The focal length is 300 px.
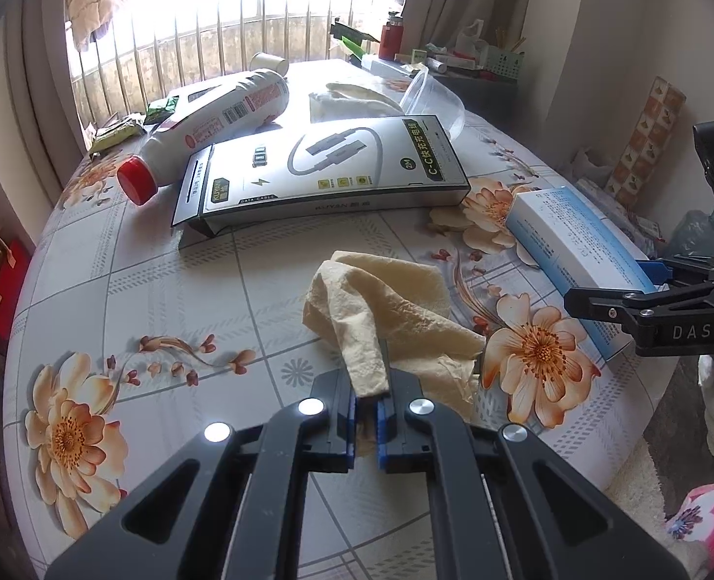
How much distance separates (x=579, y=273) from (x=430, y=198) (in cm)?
11.6

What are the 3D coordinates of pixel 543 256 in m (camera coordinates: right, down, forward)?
(0.130, -0.022, 0.180)

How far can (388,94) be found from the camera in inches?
15.06

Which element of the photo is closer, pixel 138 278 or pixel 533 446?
pixel 533 446

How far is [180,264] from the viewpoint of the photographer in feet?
0.559

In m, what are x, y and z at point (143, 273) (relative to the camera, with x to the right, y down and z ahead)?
(-0.142, -0.009, 0.163)

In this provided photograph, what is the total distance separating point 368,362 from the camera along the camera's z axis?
0.096 metres

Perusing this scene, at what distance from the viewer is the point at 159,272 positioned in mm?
165

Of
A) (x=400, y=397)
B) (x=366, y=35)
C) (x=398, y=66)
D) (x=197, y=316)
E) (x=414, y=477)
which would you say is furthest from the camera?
(x=366, y=35)

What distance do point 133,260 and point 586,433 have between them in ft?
0.997

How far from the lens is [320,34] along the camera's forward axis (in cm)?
150.0

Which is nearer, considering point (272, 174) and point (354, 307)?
point (354, 307)

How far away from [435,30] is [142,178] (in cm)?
132.6

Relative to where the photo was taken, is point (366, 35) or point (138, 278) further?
point (366, 35)

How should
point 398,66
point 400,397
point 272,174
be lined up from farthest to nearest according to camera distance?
1. point 398,66
2. point 272,174
3. point 400,397

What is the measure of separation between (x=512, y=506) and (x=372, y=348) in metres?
0.067

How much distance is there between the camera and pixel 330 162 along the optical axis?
0.616 feet

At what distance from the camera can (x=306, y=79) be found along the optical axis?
21.77 inches

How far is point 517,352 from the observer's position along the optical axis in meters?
0.147

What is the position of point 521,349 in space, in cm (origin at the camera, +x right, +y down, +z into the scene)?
(9.1, 3.4, 14.8)

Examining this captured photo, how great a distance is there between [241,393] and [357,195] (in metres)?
0.133

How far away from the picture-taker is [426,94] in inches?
9.40

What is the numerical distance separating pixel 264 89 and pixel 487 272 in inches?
10.51
